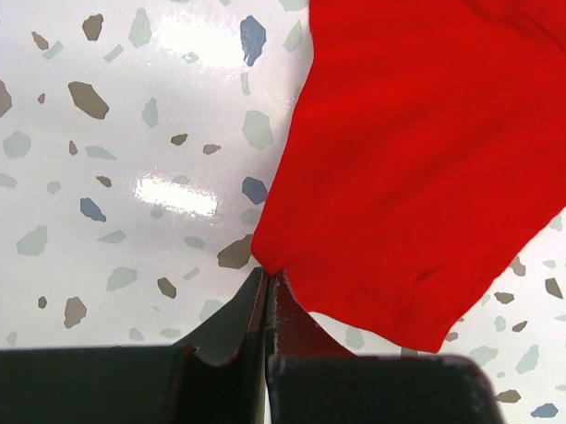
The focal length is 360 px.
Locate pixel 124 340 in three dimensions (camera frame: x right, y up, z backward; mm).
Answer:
(-93, -76, -211)

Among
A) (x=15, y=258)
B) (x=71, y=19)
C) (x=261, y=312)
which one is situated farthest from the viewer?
(x=15, y=258)

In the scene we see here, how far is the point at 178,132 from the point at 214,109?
0.071 feet

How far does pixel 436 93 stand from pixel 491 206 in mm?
69

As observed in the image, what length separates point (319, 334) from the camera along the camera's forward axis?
8.1cm

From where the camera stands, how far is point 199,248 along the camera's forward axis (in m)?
0.198

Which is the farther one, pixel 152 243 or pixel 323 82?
pixel 152 243

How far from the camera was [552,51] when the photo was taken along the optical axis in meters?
0.174

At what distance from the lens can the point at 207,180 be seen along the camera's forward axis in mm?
189

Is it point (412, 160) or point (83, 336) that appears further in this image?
point (83, 336)

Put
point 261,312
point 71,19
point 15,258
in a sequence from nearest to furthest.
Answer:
point 261,312 → point 71,19 → point 15,258

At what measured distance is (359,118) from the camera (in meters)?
0.177

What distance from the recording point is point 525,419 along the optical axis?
0.786ft

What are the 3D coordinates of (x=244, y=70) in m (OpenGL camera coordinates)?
(-0.019, 0.069, -0.176)

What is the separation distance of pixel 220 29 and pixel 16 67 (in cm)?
9.8

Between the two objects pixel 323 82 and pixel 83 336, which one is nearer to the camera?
pixel 323 82

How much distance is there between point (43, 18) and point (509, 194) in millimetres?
246

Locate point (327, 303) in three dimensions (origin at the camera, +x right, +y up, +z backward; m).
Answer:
(0.025, -0.052, -0.204)

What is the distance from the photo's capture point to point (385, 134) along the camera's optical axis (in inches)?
7.05

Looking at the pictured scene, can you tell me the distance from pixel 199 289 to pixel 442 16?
0.616ft

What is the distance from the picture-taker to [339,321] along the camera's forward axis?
0.699ft

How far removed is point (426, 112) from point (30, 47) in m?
0.192

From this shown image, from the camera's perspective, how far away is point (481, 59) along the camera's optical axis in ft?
0.570
